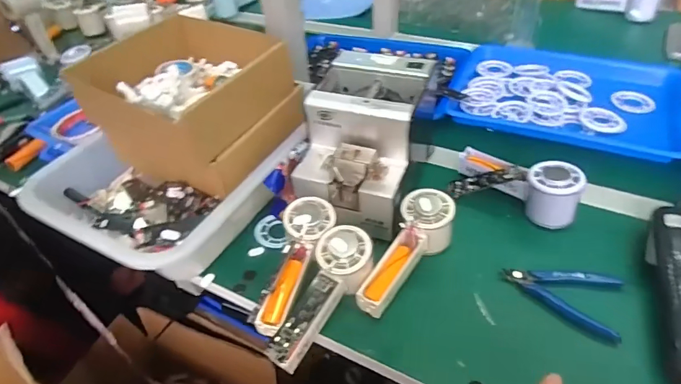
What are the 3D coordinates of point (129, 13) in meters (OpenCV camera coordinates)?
(-0.367, -0.309, 0.763)

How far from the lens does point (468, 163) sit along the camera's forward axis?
1.919ft

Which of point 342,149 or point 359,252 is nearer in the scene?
point 359,252

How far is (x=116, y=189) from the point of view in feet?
1.895

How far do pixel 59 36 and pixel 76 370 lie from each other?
802 millimetres

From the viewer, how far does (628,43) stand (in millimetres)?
1003

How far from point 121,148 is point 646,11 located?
1.005m

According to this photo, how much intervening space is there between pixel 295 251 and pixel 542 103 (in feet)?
1.565

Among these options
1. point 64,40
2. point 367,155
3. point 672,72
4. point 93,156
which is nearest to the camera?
point 367,155

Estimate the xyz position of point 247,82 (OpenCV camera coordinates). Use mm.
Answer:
(-106, -125, 502)

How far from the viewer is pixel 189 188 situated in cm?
53.1

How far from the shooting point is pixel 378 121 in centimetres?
47.7

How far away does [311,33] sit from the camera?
3.041 feet

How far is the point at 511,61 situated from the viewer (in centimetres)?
82.9

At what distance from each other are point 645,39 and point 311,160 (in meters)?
0.891

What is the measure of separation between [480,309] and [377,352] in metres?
0.115

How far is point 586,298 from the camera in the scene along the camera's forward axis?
17.69 inches

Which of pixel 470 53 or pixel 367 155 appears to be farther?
pixel 470 53

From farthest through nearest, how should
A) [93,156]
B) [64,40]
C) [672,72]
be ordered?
[64,40] → [672,72] → [93,156]

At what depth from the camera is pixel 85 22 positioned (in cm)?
103.8

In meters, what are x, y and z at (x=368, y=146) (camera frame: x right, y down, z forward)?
(0.032, -0.052, 0.504)

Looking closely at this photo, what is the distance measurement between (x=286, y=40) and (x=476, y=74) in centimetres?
36.7

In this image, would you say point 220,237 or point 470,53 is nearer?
point 220,237
